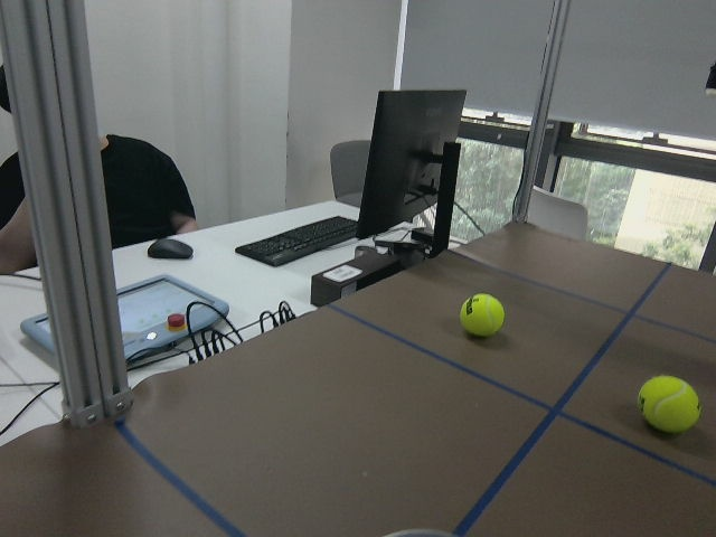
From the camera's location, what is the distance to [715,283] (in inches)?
45.35

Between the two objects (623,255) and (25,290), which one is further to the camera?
(623,255)

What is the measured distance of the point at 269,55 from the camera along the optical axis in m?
2.373

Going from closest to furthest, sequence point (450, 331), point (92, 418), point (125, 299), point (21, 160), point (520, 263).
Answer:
point (21, 160), point (92, 418), point (450, 331), point (125, 299), point (520, 263)

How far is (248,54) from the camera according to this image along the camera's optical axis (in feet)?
8.042

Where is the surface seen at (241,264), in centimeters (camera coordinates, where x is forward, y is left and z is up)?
(128.7, 29.0, 1.5)

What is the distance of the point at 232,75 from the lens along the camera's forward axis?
100.55 inches

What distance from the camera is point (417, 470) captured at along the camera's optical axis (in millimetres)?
556

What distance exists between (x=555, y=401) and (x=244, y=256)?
87.5 centimetres

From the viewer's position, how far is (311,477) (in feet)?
1.755

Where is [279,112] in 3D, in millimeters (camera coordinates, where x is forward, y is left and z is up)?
(2420, 368, 738)

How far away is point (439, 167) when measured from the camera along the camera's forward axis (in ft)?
4.591

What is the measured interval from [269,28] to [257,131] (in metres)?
0.466

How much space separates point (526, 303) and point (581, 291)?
0.154 metres

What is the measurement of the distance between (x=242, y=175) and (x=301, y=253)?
1463mm

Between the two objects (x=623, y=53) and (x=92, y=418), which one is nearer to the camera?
(x=92, y=418)

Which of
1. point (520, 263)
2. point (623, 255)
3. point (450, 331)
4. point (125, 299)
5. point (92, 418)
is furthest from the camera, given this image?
point (623, 255)

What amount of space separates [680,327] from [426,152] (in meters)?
0.673

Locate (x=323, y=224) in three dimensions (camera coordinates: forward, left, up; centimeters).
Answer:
(158.9, 10.5, 14.2)

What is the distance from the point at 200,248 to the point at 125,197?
348 mm

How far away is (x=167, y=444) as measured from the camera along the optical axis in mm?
557

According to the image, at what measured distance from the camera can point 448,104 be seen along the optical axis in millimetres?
1335

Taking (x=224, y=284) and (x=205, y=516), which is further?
(x=224, y=284)
